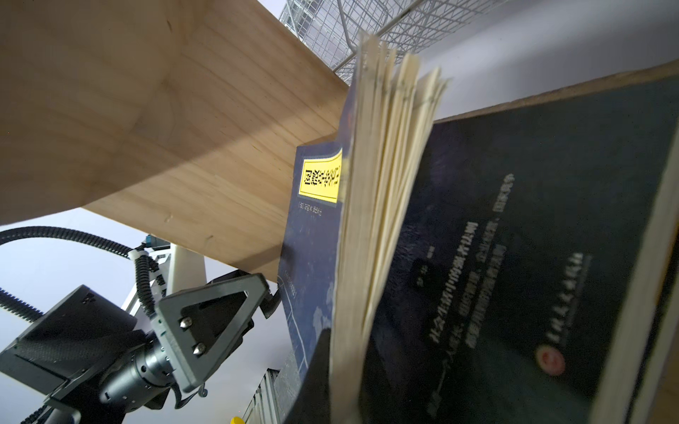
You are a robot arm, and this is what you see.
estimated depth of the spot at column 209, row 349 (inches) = 7.0
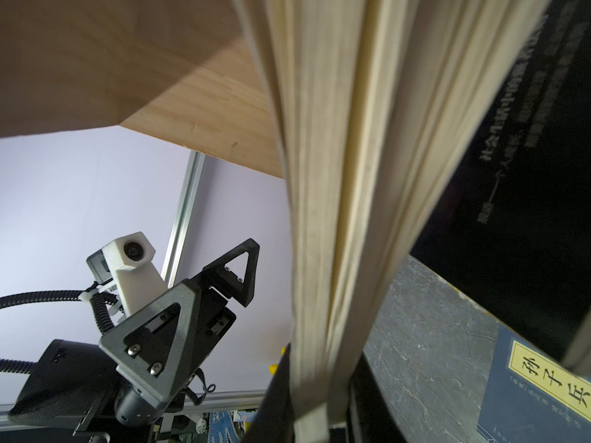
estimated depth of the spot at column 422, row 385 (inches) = 14.3
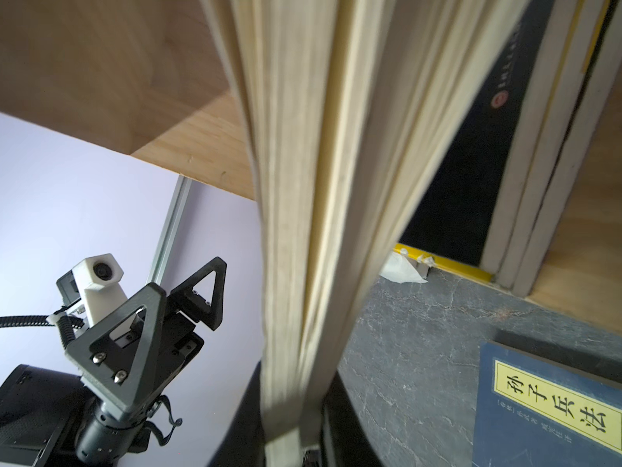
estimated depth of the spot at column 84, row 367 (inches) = 7.0
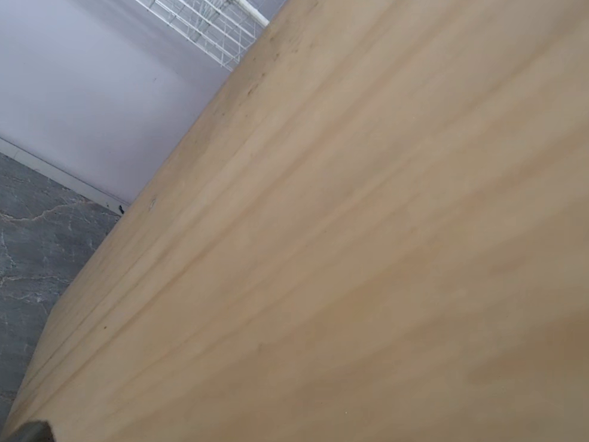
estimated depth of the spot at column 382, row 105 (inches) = 4.2
